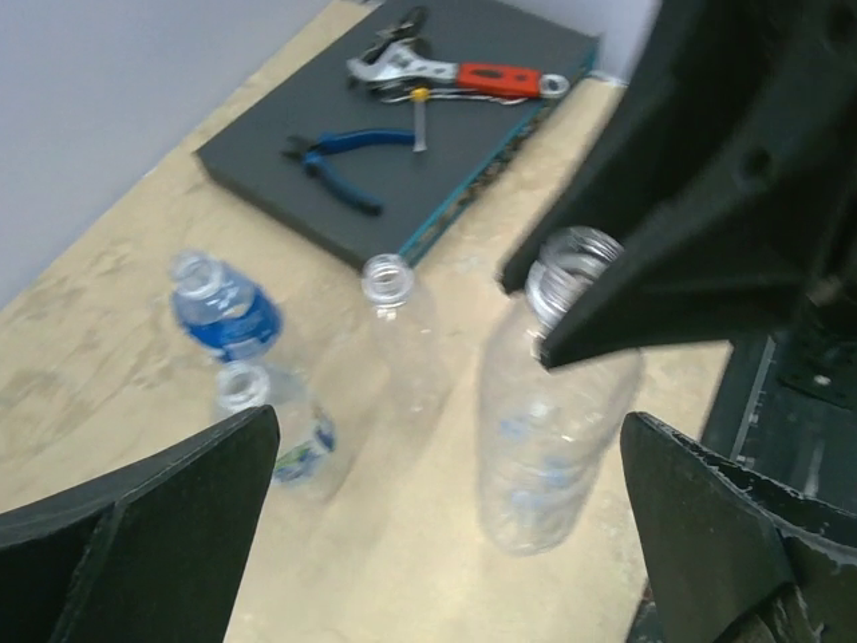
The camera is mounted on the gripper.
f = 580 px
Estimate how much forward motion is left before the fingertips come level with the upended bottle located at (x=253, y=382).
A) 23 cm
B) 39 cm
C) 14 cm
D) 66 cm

C

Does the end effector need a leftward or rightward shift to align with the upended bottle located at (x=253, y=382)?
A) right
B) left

B

